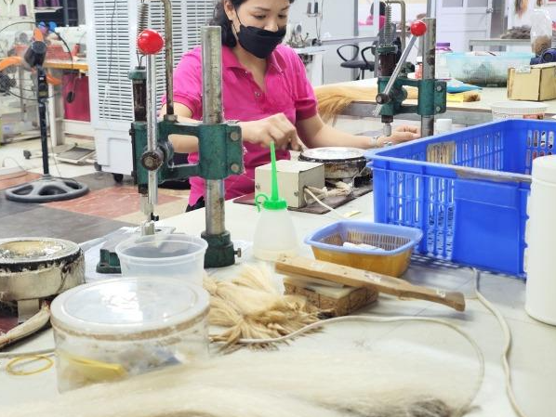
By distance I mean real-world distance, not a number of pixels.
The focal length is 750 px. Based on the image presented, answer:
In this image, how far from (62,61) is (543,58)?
4.42 m

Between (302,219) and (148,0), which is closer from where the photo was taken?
(148,0)

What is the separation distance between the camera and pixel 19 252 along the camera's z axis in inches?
57.3

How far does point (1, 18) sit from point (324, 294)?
733 cm

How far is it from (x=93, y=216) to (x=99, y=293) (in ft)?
14.2

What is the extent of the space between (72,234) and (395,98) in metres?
3.00

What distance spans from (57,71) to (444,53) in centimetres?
404

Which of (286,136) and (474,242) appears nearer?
(474,242)

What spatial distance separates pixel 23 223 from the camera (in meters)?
5.12

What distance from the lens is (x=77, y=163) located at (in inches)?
279

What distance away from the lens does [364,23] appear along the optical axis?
1295 centimetres

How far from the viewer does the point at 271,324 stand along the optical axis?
1315mm

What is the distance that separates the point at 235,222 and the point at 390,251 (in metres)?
0.61

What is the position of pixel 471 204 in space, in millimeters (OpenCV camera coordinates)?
(411, -9, 1631)

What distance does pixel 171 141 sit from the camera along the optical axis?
5.64ft

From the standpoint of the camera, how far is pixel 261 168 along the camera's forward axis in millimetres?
2217

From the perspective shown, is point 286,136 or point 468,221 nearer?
point 468,221

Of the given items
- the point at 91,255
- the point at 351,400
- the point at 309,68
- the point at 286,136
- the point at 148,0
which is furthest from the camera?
the point at 309,68

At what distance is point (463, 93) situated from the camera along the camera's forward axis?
149 inches

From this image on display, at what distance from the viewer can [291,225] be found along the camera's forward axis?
1708 millimetres

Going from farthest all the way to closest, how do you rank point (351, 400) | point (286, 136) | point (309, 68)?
point (309, 68) > point (286, 136) > point (351, 400)

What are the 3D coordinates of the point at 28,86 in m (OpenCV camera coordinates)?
(-2.88, -1.40, 8.45)

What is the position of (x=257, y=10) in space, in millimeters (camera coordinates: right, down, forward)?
(-73, -680, 2552)
